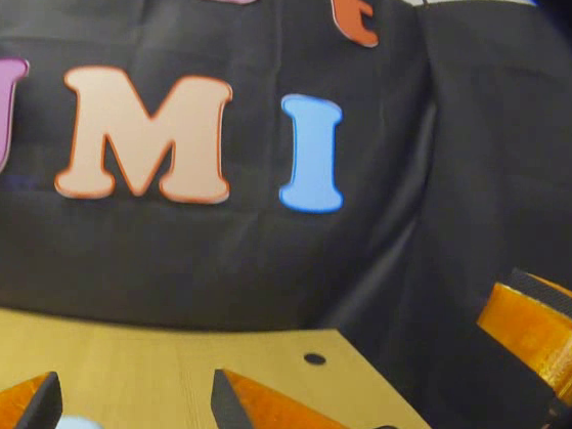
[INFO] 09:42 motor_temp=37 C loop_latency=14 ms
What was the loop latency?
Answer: The loop latency was 14 ms.
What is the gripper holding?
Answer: Nothing that can be seen
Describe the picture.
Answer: Colourful letters, including an M and an I, are fixed to a black cloth behind a pale wooden surface, with orange and black parts at the bottom and right edges.
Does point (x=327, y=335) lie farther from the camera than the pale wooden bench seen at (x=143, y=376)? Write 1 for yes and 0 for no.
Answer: 1
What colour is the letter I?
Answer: The letter I is light blue.
